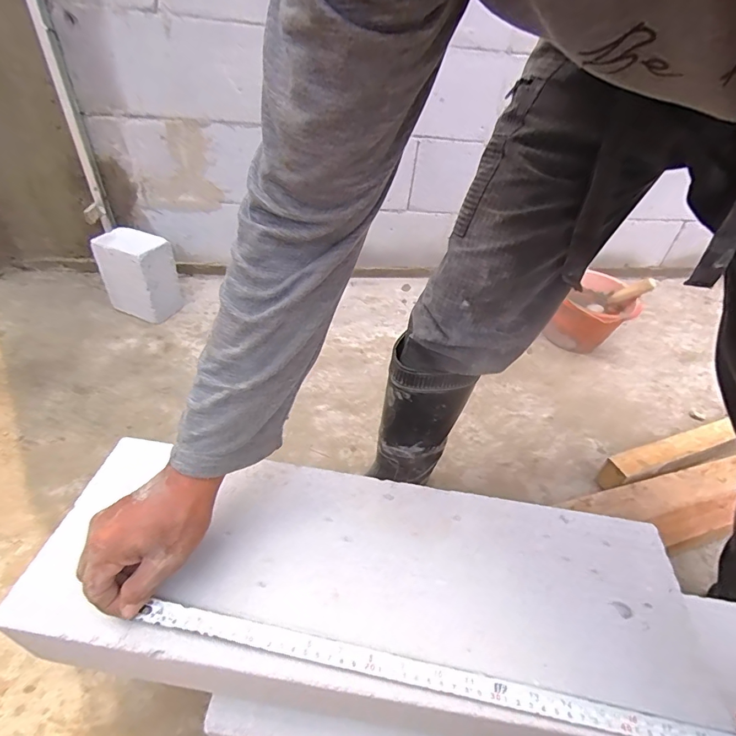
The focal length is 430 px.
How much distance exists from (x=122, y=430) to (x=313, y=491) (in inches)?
24.18

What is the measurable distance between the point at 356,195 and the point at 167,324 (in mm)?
1035

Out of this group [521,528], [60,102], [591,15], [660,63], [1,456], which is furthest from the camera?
[60,102]

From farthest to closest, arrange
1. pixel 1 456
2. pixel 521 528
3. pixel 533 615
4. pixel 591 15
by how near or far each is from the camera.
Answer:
pixel 1 456, pixel 521 528, pixel 533 615, pixel 591 15

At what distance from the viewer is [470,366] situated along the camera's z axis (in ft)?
1.696

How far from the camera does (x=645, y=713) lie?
33.8cm

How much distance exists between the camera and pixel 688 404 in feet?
3.630

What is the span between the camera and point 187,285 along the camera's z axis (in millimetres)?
1291

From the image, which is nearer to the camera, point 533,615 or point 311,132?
point 311,132

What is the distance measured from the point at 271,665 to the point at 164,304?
0.995 meters

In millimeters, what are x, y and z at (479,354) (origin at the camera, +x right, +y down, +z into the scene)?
(132, -16, 513)

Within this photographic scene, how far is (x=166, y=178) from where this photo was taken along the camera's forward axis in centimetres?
116.2

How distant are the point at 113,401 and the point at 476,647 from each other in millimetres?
886

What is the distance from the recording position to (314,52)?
0.685ft

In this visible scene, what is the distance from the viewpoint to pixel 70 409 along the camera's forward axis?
91.2 cm

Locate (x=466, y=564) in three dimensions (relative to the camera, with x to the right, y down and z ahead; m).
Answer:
(0.095, 0.189, 0.416)

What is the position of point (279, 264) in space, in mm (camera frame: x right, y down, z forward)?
(-62, -72, 302)

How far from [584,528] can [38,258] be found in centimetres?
150.3

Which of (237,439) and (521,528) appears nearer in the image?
(237,439)

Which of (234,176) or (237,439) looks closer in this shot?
(237,439)

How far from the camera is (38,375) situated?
0.978m

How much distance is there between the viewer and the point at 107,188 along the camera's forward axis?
3.783 ft

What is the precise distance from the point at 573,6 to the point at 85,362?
1152mm
